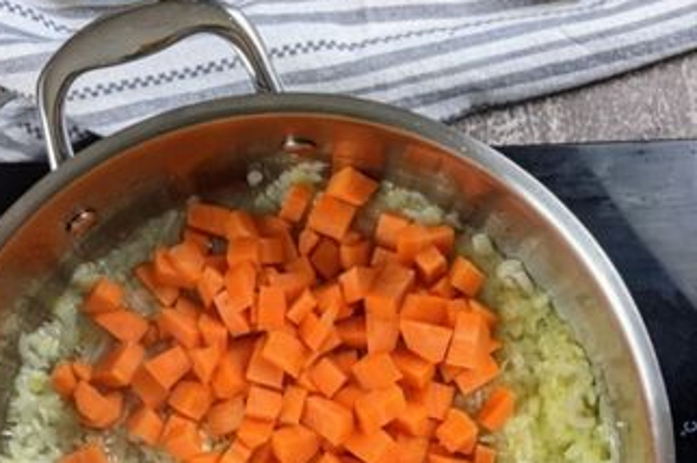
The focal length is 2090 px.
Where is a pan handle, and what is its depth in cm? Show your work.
Pixel: (139, 44)
Opposite edges: (35, 91), (245, 18)
Apparent span = √((245 − 35)² + (91 − 18)²) = 222 px
True span ≈ 7.9 cm
Distance = focal length × true span ÷ apparent span = 2090 × 7.9 ÷ 222 = 74.4 cm
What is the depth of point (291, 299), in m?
0.792
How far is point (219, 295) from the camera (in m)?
0.795
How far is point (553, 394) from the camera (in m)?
0.788
